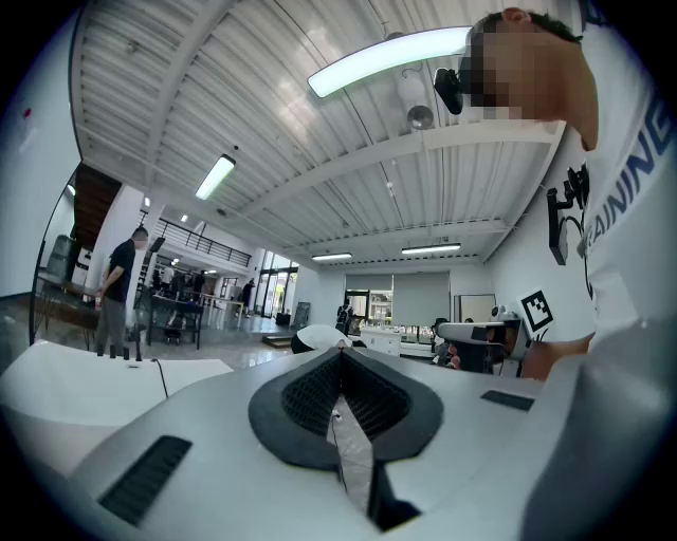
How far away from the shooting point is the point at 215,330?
10.333ft

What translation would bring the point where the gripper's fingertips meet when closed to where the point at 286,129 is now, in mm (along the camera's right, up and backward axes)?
(-590, 1578, -1246)

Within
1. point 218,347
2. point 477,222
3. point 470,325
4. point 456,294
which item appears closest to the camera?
point 470,325

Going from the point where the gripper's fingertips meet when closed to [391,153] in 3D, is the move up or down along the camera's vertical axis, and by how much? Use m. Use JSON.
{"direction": "up", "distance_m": 1.273}

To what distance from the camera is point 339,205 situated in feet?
8.723

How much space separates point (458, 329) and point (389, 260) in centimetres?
510.1

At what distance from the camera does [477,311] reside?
3300 mm

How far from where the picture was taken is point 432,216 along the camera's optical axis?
2516 millimetres

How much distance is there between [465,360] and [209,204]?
4.271 m

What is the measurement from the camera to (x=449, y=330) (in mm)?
215

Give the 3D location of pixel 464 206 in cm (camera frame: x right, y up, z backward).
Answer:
(203.8, 103.2, -212.3)

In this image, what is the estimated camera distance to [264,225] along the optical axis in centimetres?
366.3

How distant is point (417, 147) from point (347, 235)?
254.8cm

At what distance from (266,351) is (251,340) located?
2.516 feet

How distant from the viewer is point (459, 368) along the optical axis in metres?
0.211

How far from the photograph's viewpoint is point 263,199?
2.475 metres

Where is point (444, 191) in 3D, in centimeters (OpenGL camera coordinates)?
(152.9, 114.0, -195.7)

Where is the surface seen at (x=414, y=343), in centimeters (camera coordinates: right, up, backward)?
(214.3, -215.5, -414.3)

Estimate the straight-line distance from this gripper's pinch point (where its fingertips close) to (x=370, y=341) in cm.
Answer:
422.8

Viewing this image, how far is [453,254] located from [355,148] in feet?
12.885

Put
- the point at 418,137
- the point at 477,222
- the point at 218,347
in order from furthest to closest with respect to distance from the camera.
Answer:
1. the point at 218,347
2. the point at 477,222
3. the point at 418,137

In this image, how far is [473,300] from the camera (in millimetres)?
3421

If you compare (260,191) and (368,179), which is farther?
(260,191)

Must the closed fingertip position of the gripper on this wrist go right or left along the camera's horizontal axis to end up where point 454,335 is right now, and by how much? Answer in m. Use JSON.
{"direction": "right", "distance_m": 0.168}

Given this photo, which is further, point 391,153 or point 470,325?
point 391,153

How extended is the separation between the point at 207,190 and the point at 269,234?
2.177 meters

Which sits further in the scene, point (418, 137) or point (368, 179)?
point (368, 179)
